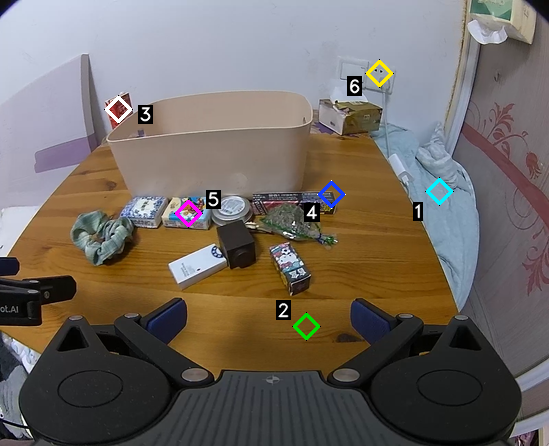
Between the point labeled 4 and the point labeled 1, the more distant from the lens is the point labeled 1.
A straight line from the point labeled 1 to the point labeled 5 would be 22.1 inches long.
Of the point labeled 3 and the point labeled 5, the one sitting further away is the point labeled 3.
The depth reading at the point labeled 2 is 9.3 inches.
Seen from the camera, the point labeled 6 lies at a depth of 22.6 inches.
